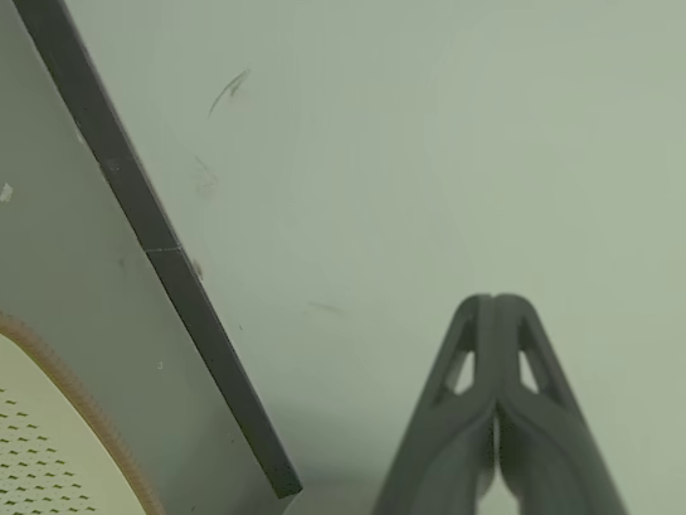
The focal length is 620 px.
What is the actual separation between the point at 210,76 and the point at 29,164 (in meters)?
0.175

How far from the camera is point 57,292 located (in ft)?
2.078

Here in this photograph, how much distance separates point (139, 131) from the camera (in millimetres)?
657

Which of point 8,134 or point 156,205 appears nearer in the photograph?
point 8,134

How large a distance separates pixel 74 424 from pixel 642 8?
0.518 meters

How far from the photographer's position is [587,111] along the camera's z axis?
49.3 cm

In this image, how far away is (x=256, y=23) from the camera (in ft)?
1.817

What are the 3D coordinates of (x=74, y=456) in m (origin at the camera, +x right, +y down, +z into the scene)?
(-0.186, 0.141, 0.497)

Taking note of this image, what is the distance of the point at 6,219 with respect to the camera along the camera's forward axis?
59.2 centimetres

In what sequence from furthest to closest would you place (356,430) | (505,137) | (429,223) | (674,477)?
1. (356,430)
2. (674,477)
3. (429,223)
4. (505,137)

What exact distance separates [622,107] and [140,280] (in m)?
0.530

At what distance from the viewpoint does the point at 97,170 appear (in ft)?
2.250

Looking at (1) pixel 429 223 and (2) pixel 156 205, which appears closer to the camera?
(1) pixel 429 223

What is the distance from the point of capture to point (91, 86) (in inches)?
25.21

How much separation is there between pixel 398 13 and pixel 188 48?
19.9 centimetres

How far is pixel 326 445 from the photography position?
849 mm

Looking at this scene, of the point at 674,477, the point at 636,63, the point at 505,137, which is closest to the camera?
the point at 636,63

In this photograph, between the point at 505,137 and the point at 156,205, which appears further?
the point at 156,205

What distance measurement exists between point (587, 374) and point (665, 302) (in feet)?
0.418

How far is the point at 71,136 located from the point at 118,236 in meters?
0.110

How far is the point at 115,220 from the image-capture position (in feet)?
2.303

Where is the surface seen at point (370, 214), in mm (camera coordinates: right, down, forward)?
(29, -43, 625)

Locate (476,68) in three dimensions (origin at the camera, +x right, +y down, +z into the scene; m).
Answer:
(0.111, -0.161, 0.508)
